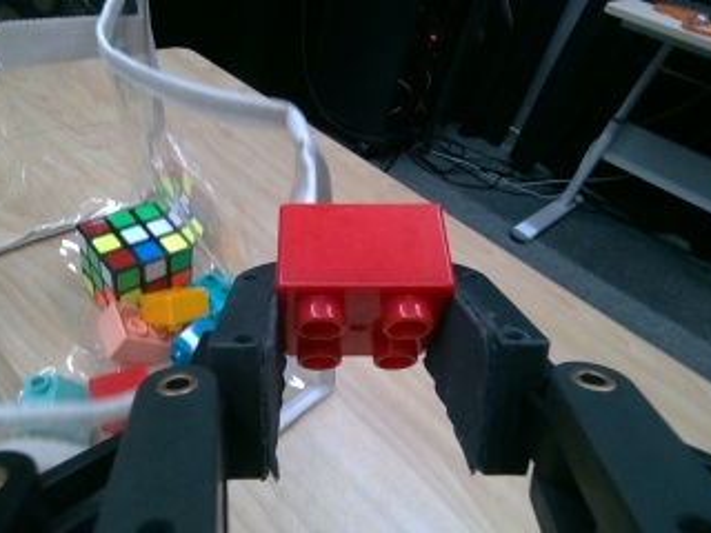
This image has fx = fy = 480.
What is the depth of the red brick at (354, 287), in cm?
8.2
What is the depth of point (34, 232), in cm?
37.4
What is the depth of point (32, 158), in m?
0.45
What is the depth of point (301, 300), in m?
0.08
